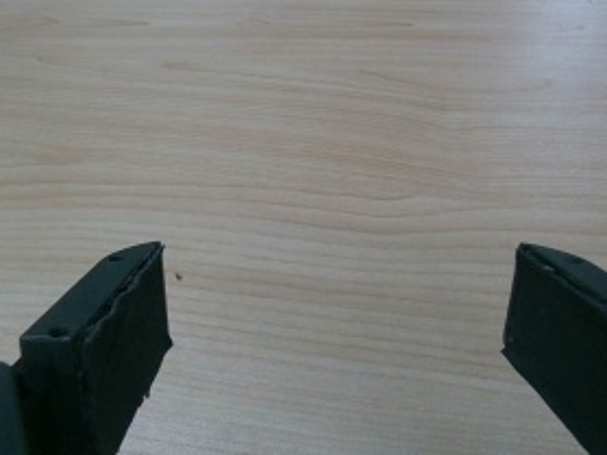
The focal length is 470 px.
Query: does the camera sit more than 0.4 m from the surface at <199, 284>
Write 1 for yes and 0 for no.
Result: 0
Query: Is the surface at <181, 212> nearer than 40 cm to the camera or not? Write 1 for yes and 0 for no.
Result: 1
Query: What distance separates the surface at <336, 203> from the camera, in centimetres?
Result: Roughly 19.4 cm from the viewpoint.
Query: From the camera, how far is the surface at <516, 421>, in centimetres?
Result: Roughly 13.2 cm from the viewpoint.
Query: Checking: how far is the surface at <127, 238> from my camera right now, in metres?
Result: Looks like 0.188 m.
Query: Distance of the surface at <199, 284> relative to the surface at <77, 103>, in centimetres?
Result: Approximately 15.4 cm.
